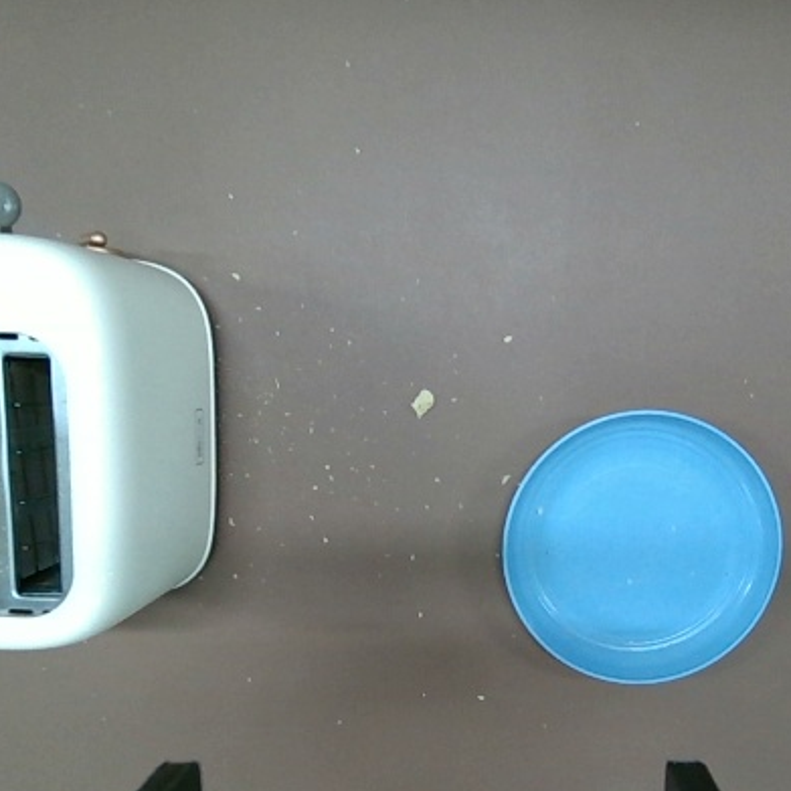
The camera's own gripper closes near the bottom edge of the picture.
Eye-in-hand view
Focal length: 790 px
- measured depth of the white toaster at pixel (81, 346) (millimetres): 401
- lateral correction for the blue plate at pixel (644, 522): right
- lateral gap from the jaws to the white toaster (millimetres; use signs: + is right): -198
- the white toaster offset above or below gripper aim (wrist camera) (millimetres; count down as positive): -110
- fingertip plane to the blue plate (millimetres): 408
